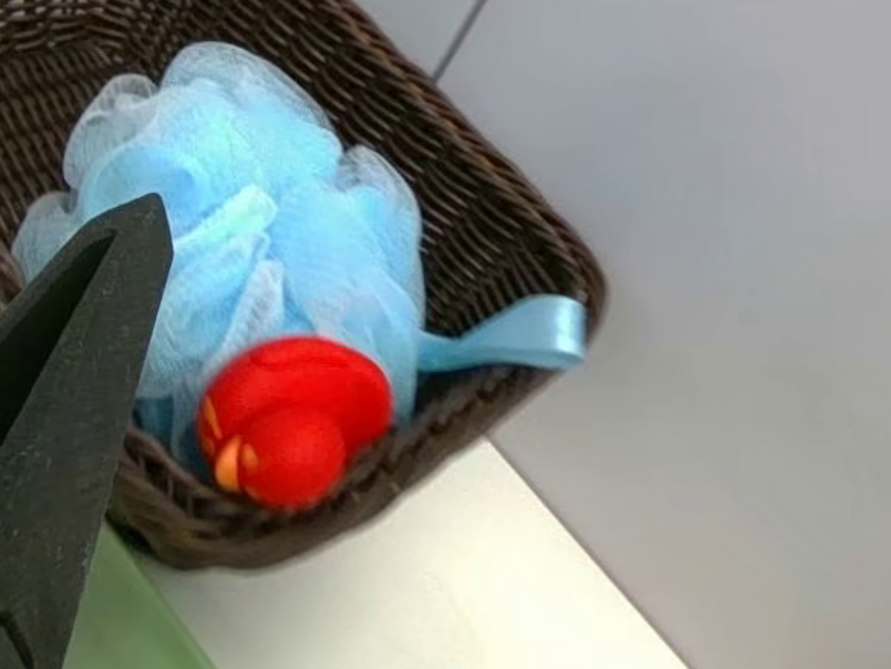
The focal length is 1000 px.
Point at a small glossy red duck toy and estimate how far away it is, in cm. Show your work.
Pixel: (282, 424)
Edges: (221, 488), (354, 351)
Size in the image = √((354 - 221)² + (488 - 351)²) = 191 px
True size ≈ 4.9 cm
Distance = focal length × true size / size in the image = 1000 × 4.9 / 191 = 25.7 cm
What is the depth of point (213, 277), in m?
0.276
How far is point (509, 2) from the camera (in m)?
0.362
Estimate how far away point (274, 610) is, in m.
0.342
